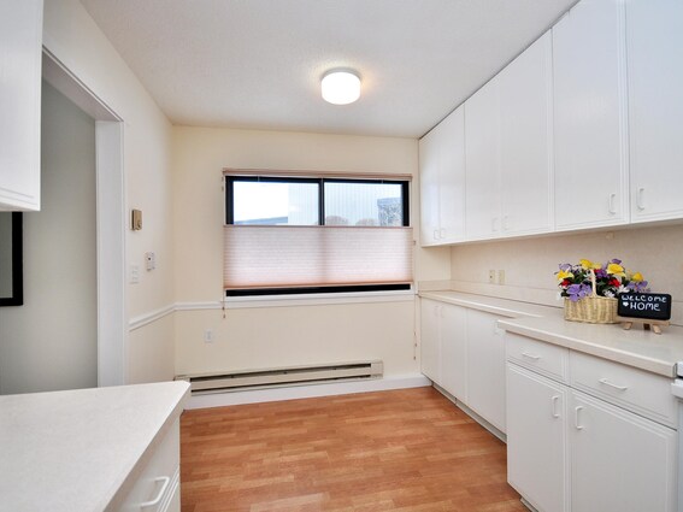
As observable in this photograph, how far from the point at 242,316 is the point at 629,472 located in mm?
2722

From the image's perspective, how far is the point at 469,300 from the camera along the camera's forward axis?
2.50 meters

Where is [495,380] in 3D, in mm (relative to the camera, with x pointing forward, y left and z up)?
(2156, -1039, -835)

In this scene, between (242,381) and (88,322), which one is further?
(242,381)

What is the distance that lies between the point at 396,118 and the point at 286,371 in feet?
8.29

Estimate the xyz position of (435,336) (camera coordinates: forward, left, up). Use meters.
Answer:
(2.97, -0.87, -0.75)

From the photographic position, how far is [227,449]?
220 cm

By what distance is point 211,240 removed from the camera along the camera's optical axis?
3031 mm

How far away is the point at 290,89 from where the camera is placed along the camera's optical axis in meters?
2.37

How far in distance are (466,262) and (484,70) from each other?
1654 millimetres

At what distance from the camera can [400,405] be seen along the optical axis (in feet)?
9.22

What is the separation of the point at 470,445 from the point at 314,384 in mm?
1410

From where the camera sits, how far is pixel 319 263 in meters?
3.14

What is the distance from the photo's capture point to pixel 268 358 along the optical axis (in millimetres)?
3039

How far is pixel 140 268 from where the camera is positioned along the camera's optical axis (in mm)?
2199

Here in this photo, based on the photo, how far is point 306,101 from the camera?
2.55 m

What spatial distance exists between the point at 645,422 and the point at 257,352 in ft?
8.83

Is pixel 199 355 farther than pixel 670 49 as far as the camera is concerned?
Yes

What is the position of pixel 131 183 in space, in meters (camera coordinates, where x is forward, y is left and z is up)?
(2.10, 1.35, 0.47)

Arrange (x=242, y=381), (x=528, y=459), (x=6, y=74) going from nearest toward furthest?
(x=6, y=74) → (x=528, y=459) → (x=242, y=381)

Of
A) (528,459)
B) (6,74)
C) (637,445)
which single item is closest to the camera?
(6,74)

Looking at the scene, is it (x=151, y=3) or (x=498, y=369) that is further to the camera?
(x=498, y=369)

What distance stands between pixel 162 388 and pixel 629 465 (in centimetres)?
160
